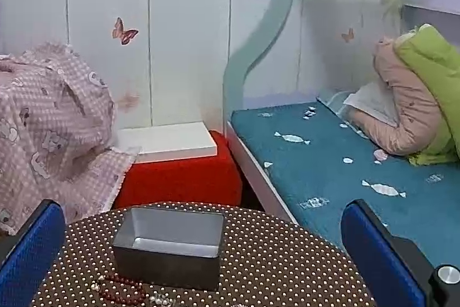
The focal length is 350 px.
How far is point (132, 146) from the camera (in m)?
1.543
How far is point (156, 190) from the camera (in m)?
1.495
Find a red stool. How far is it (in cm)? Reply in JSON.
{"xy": [210, 180], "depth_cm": 153.6}
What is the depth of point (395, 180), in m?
1.140
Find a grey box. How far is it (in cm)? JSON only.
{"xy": [161, 255], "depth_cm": 41.0}
